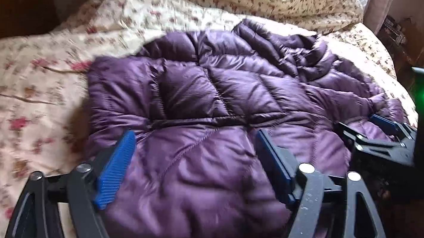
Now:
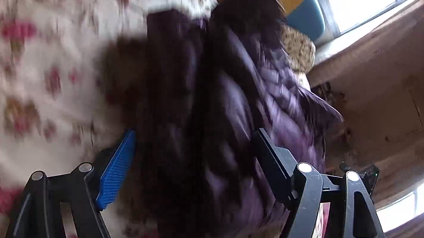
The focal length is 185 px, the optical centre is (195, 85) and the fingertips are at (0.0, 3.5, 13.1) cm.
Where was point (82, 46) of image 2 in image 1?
[55, 119]
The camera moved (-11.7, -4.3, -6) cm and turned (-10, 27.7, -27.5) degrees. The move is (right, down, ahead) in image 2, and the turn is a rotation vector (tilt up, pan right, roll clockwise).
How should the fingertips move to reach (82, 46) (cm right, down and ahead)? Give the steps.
Match in image 1: (55, 119)
Lens distortion: too large to triangulate
Estimated depth ≈ 12.6 cm
Right of the camera ≈ -9.1 cm
Down from the camera ≈ -3.1 cm
From the fingertips = (right, down, depth) − fingertips = (-9.1, -3.1, 12.6) − (0.0, 3.5, 13.1) = (-9.1, -6.6, -0.5) cm
Would the fingertips close on that exact spot? no
